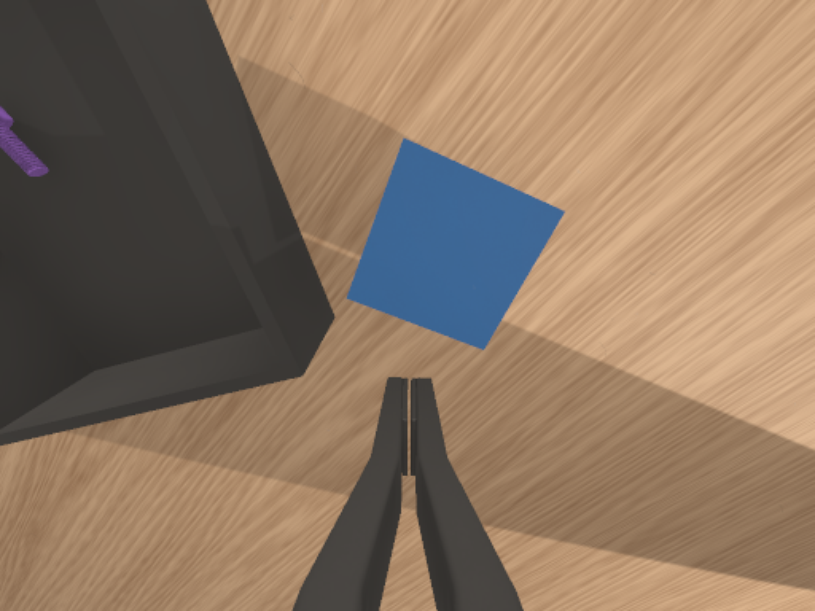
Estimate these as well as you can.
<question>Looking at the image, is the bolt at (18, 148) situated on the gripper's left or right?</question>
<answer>left</answer>
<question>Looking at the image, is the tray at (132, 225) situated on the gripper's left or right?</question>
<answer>left</answer>
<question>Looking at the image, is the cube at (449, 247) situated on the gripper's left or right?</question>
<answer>right</answer>
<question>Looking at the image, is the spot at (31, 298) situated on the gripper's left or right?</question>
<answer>left</answer>
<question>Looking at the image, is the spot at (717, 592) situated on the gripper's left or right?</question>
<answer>right</answer>
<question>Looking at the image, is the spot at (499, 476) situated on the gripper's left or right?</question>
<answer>right</answer>
